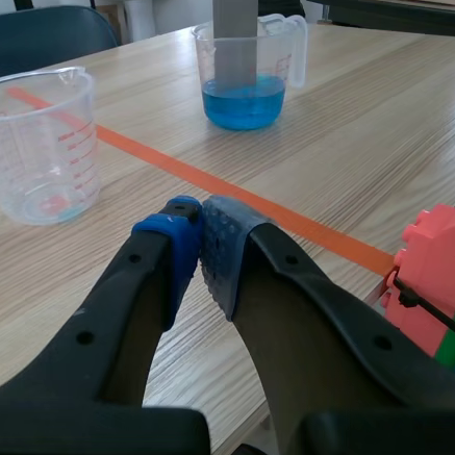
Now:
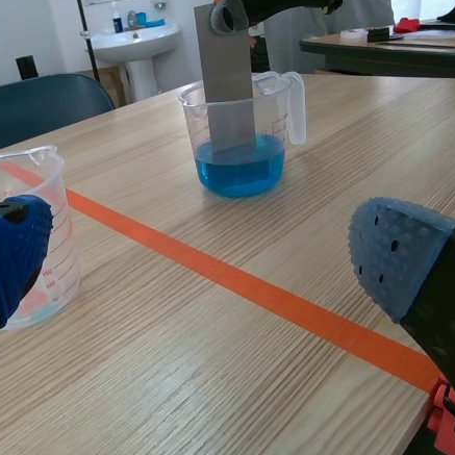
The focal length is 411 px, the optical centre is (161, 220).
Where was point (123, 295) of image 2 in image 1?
[137, 203]
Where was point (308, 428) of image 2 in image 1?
hidden
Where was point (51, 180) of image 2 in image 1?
[85, 93]
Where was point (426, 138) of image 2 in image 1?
[413, 89]
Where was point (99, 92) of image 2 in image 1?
[104, 27]
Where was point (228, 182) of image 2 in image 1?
[231, 115]
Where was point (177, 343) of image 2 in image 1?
hidden
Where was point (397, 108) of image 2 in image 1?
[391, 61]
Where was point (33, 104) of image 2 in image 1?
[39, 35]
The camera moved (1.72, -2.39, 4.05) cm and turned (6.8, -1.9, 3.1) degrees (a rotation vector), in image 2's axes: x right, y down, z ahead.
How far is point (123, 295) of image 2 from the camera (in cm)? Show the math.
Same point in image 1: (137, 203)
Lens distortion: small
Without the rotation = (137, 203) rotated by (-6.8, 1.9, -3.1) degrees = (151, 253)
Shift in y = 253 - 295 = -42 px
Pixels from centre = 253 - 220 = 33 px
Depth = (focal length * move down - pixels from centre * move ahead) / shift = (411 * (-2.39) - 33 * 4.05) / (-42) = (-982.29 - 133.65) / (-42) = -1115.94 / (-42) = 26.6 cm
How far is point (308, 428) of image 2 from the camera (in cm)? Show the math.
Same point in image 1: hidden, so can't triangulate
Depth by eye: about 16.5 cm
